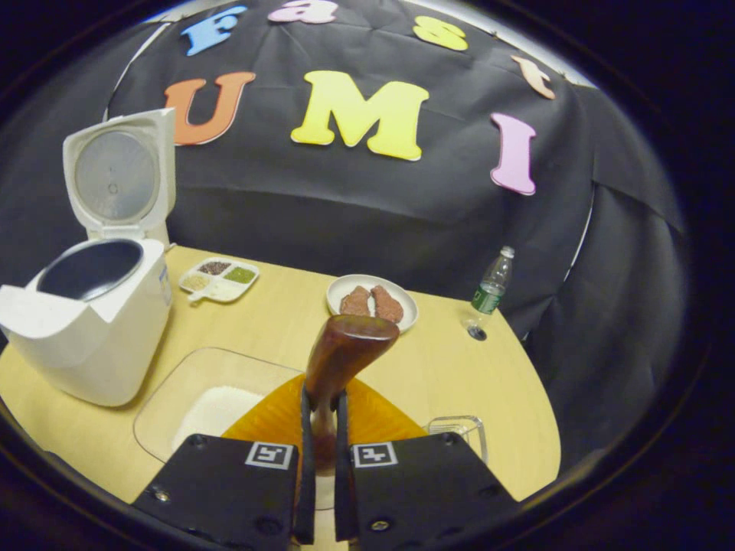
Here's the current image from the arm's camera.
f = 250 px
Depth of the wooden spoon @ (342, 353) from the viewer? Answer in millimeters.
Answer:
88 mm
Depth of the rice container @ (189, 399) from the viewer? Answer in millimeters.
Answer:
203 mm
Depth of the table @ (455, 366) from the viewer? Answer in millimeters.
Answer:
404 mm
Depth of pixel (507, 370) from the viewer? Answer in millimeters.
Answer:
413 mm
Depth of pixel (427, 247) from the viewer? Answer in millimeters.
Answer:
705 mm
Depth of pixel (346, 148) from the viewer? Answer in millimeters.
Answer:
574 mm
